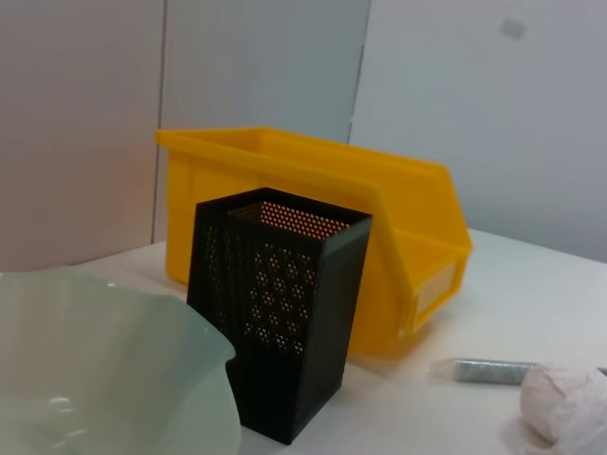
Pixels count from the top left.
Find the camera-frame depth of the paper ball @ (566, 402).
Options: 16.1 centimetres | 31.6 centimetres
31.6 centimetres

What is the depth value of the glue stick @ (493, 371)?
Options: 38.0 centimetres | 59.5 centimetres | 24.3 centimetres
38.0 centimetres

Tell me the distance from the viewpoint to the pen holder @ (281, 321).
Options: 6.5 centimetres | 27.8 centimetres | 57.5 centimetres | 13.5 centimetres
27.8 centimetres

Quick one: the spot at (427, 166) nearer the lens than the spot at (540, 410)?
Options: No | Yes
No

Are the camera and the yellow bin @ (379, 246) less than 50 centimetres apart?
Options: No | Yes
Yes

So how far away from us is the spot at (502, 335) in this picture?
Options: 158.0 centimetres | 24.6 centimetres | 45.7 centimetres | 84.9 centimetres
45.7 centimetres

